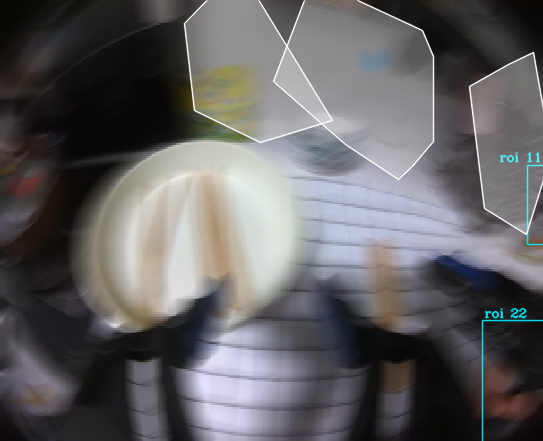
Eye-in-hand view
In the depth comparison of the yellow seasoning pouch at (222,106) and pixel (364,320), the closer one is pixel (364,320).
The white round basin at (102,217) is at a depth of 9.0 in.
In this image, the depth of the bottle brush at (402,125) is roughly 15.0 in.
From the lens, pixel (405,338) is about 2.5 in away.
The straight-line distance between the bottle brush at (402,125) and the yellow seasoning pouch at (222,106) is 16.5 in.
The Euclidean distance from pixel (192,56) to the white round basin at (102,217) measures 13.8 in.
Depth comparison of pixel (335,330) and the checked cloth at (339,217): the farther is the checked cloth at (339,217).
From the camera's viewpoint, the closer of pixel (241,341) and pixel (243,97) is pixel (241,341).
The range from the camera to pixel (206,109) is 14.7 in.
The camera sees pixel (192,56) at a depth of 11.5 in.
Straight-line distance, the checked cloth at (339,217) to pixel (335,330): 10.9 in.
